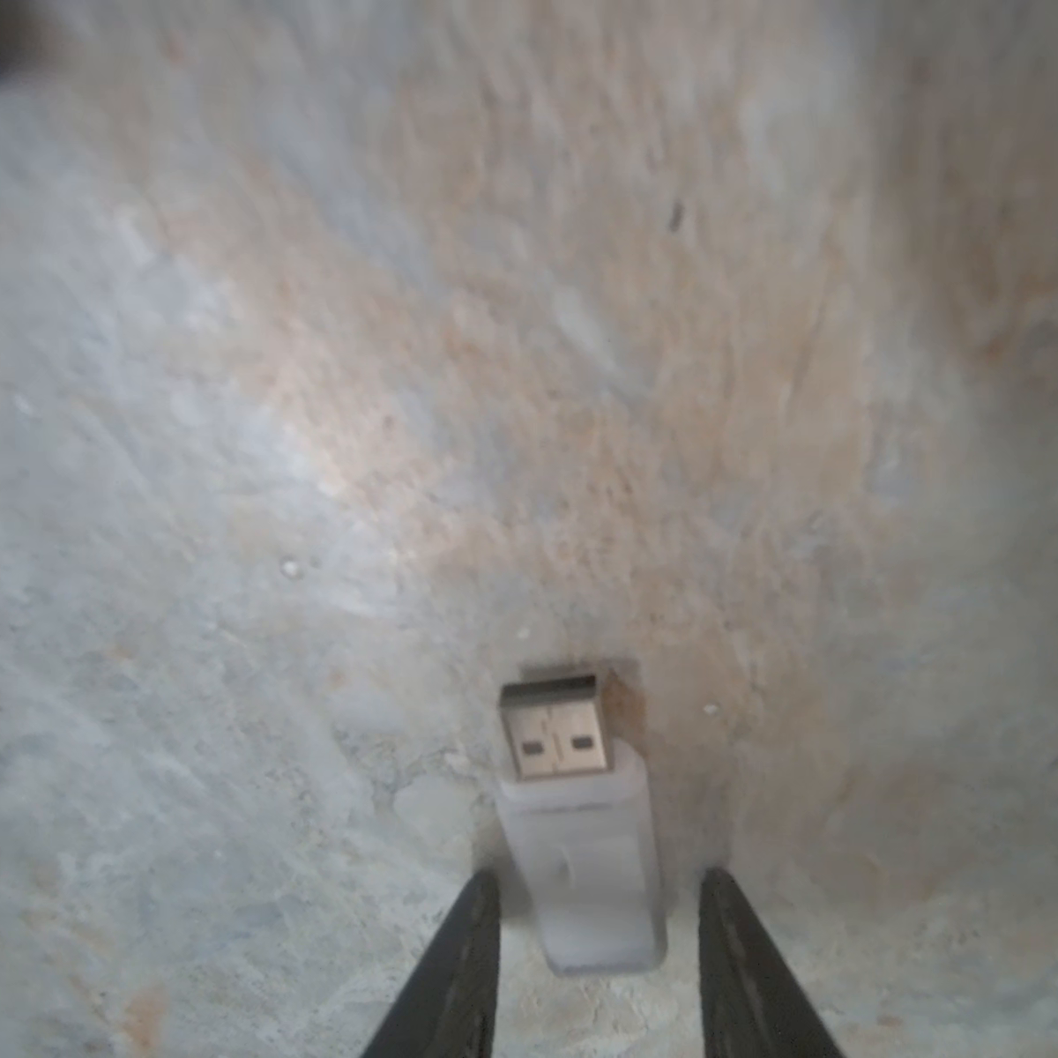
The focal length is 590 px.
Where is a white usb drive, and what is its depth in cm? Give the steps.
Position in the image: (582, 853)
Opposite edges: (504, 835), (653, 816)
Size in pixels = √((653 - 504)² + (835 - 816)²) = 150 px
Actual size ≈ 2.2 cm
Distance = focal length · actual size / size in pixels = 590 · 2.2 / 150 = 8.7 cm
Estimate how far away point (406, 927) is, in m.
0.103
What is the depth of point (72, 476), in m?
0.065
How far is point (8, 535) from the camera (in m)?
0.068
